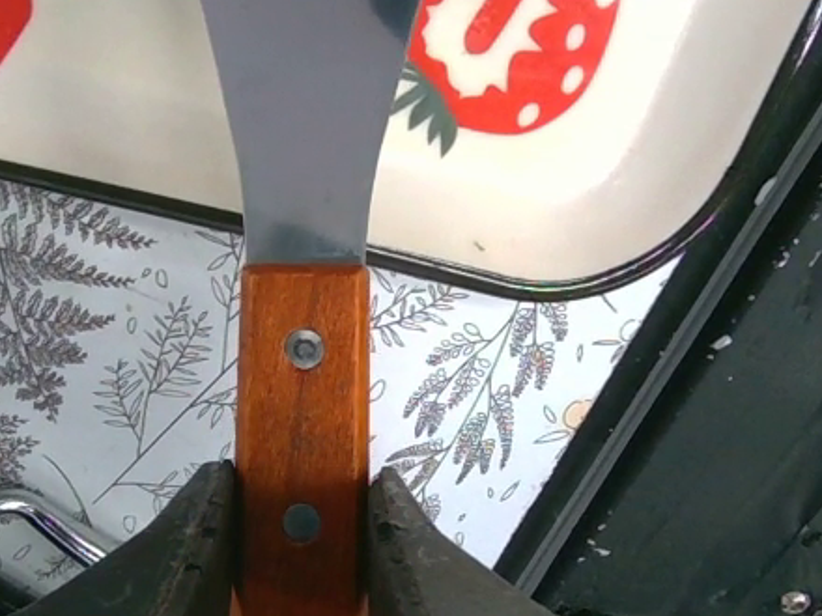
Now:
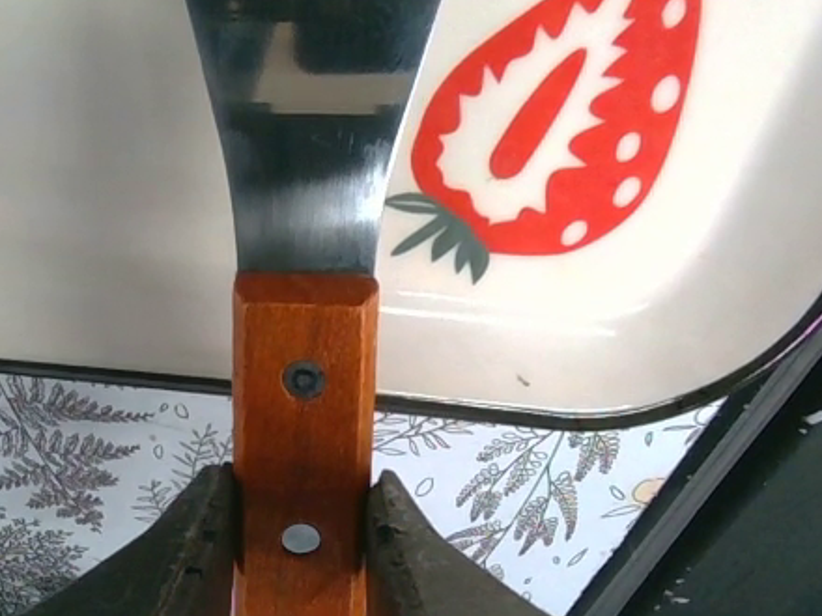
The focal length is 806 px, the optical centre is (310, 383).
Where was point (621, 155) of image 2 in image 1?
[569, 44]
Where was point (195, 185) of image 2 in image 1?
hidden
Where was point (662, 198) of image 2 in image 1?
[600, 89]
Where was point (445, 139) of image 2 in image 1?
[431, 10]
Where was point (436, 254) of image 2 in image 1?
[413, 123]
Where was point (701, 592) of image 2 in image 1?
[621, 543]
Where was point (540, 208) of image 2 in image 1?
[502, 87]
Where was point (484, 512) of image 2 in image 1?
[428, 427]
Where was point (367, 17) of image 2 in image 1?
out of view
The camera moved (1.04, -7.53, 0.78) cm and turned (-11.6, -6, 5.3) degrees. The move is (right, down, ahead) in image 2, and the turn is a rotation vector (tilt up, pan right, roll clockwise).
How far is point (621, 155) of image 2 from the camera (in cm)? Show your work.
Same point in image 1: (569, 44)
Lens distortion: small
Without the rotation = (569, 44) rotated by (11.6, 6, -5.3) degrees = (658, -221)
Shift in y = -221 - 155 = -376 px
Pixels from centre = -221 - 383 = -604 px
Depth = (focal length × move down - pixels from centre × move ahead) / shift = (806 × (-7.53) - (-604) × 0.78) / (-376) = (-6069.18 - (-471.12)) / (-376) = -5598.06 / (-376) = 14.9 cm
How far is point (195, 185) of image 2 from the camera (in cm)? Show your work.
Same point in image 1: hidden, so can't triangulate
Depth ≈ 15.5 cm
